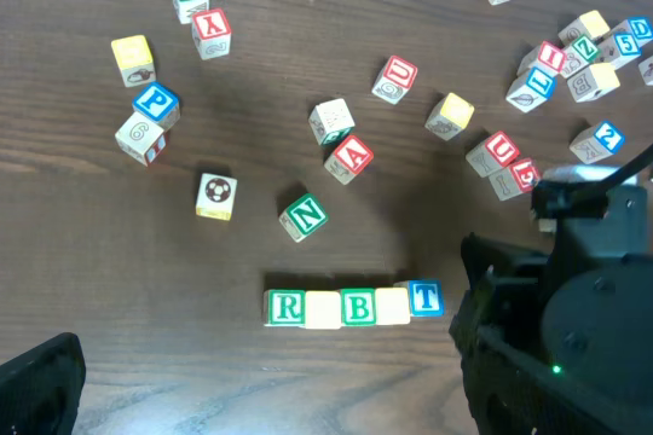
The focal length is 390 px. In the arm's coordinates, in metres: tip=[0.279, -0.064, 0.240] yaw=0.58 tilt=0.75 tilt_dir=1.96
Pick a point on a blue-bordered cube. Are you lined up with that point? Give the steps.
Blue-bordered cube: pixel (155, 103)
Going straight down, the gripper lands at: (214, 336)
Error right in the picture ≈ -0.063 m
Error up in the picture ≈ 0.193 m
Picture right, in the arm's axes = (cos(yaw), sin(yaw)) = (cos(0.58), sin(0.58)) = (0.836, 0.548)
Picture up, in the arm's axes = (-sin(yaw), cos(yaw)) = (-0.548, 0.836)
Move = error right × picture right + error up × picture up = -0.063 × (0.836, 0.548) + 0.193 × (-0.548, 0.836) = (-0.158, 0.127) m
Goal = tip + move = (0.279, -0.064) + (-0.158, 0.127) = (0.121, 0.063) m
Length of the move = √((-0.158)² + 0.127²) = 0.203 m
Lined up (within 0.02 m)? 0.203 ≥ 0.02, so no
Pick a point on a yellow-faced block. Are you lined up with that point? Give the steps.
Yellow-faced block: pixel (322, 301)
Going straight down, the gripper lands at: (214, 336)
Error right in the picture ≈ 0.084 m
Error up in the picture ≈ 0.030 m
Picture right, in the arm's axes = (cos(yaw), sin(yaw)) = (cos(0.58), sin(0.58)) = (0.836, 0.548)
Picture up, in the arm's axes = (-sin(yaw), cos(yaw)) = (-0.548, 0.836)
Move = error right × picture right + error up × picture up = 0.084 × (0.836, 0.548) + 0.030 × (-0.548, 0.836) = (0.054, 0.071) m
Goal = tip + move = (0.279, -0.064) + (0.054, 0.071) = (0.333, 0.007) m
Length of the move = √(0.054² + 0.071²) = 0.089 m
Lined up (within 0.02 m)? 0.089 ≥ 0.02, so no
